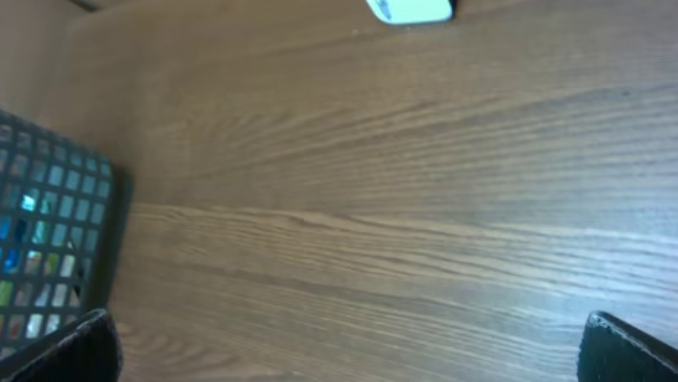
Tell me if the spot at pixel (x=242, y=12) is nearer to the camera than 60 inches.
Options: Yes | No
Yes
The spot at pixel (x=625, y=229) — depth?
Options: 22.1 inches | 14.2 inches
14.2 inches
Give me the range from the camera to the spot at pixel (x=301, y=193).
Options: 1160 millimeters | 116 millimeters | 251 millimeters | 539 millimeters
539 millimeters
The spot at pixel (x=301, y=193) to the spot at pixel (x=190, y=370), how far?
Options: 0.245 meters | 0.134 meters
0.245 meters
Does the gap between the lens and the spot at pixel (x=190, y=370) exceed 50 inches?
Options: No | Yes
No
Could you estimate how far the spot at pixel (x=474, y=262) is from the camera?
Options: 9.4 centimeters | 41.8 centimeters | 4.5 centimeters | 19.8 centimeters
41.8 centimeters
